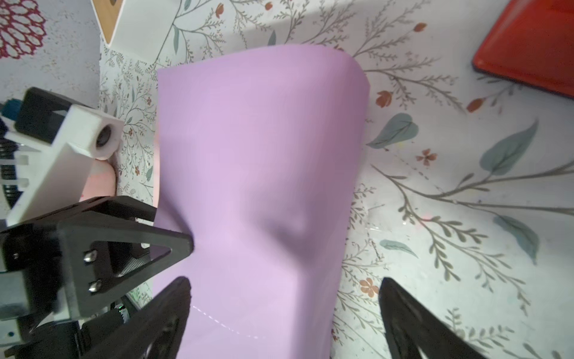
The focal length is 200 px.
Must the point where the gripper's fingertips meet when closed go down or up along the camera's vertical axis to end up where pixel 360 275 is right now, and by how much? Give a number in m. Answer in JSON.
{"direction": "down", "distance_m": 0.025}

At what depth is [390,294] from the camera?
0.283 feet

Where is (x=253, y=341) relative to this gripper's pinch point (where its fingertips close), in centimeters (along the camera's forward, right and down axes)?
(6.3, -2.5, 7.1)

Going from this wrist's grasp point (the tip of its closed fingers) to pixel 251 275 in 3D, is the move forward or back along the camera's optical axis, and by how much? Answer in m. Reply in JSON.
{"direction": "forward", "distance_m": 0.053}

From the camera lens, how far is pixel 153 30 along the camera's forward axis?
29.9 centimetres

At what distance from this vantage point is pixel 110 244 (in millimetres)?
155

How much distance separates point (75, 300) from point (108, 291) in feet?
0.054

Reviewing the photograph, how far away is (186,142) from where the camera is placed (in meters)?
0.155

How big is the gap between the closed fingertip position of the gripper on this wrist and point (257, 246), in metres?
0.050

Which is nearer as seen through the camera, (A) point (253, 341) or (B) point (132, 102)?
(A) point (253, 341)

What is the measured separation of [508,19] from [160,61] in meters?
0.403

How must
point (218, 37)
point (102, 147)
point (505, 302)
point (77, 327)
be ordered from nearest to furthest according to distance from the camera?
point (505, 302) < point (102, 147) < point (218, 37) < point (77, 327)

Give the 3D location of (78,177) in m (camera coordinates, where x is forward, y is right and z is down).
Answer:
(0.151, -0.155, 0.001)

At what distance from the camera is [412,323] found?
0.235 feet

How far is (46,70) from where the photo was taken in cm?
46.8

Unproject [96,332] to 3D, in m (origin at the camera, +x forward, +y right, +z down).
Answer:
(0.355, -0.333, 0.258)

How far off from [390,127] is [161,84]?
18.1cm

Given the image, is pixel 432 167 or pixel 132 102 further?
pixel 132 102

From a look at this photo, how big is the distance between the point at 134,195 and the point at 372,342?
44.9cm

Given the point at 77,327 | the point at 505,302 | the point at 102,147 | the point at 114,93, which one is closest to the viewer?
the point at 505,302

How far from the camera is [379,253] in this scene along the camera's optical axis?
15.6 cm

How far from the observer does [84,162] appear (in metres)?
0.153

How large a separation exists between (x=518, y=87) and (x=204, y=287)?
0.251m

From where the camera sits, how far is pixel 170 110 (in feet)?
0.518

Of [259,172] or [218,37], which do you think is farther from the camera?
[218,37]

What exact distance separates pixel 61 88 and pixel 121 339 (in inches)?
27.61

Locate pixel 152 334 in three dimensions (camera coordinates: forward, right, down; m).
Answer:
(0.070, -0.047, 0.052)
